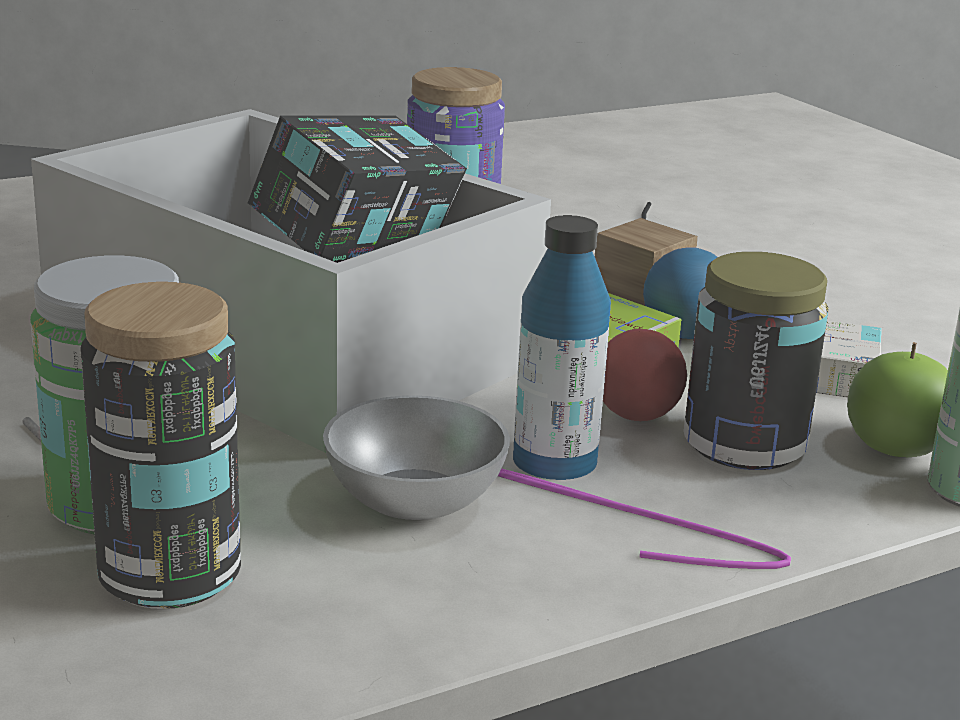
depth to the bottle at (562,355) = 859 mm
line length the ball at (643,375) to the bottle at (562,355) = 93 mm
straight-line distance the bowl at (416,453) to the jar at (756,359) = 209 mm
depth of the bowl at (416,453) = 892 mm
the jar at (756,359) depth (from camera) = 878 mm
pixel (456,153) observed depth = 1141 mm
